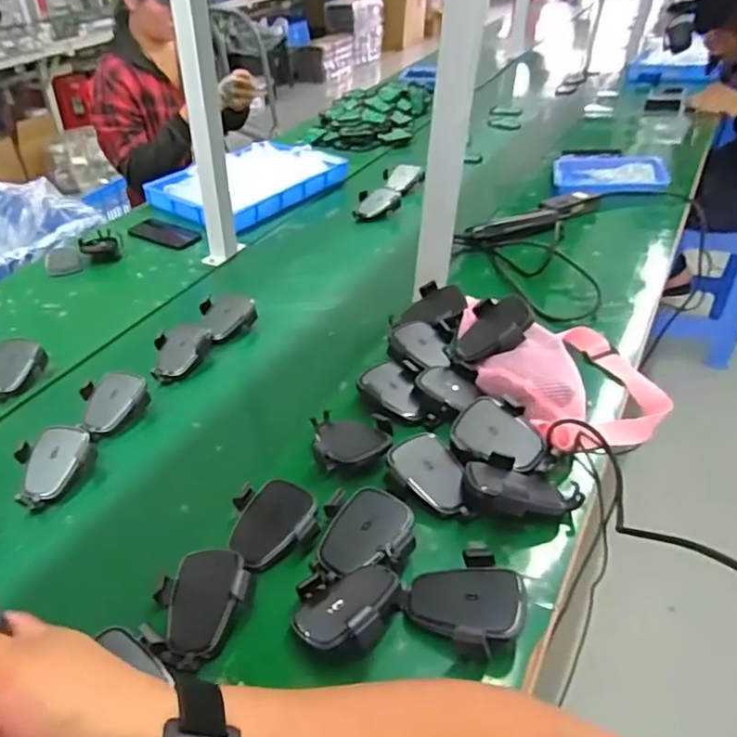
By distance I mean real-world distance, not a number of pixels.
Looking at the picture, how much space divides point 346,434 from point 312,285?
46.1cm

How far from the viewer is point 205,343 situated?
2.886 ft

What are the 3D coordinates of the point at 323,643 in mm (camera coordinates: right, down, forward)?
(-38, 235, 467)

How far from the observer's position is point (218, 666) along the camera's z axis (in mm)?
477

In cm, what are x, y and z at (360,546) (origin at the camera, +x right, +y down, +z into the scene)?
(-0.9, 17.9, 56.6)

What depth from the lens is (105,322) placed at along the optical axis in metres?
0.968

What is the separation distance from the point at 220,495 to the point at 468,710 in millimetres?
452

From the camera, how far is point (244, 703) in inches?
10.15

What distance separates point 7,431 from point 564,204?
1.126m

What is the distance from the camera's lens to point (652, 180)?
1393 mm

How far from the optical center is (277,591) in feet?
1.805

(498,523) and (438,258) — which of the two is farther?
(438,258)

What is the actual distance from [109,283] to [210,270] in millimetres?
197

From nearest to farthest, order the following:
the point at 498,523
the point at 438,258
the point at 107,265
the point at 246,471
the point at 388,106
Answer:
the point at 498,523
the point at 246,471
the point at 438,258
the point at 107,265
the point at 388,106

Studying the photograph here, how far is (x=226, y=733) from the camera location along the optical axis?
231mm

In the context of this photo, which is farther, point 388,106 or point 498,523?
point 388,106

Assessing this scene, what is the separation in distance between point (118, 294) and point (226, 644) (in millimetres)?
763

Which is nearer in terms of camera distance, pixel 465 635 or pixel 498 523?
pixel 465 635

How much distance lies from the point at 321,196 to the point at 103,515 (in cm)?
104.4

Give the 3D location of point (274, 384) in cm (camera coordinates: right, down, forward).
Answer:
(-13.9, 2.5, 83.0)

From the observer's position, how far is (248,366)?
873 mm

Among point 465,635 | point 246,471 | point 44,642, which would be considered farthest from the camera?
point 246,471

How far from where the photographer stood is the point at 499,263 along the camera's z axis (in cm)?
114.5
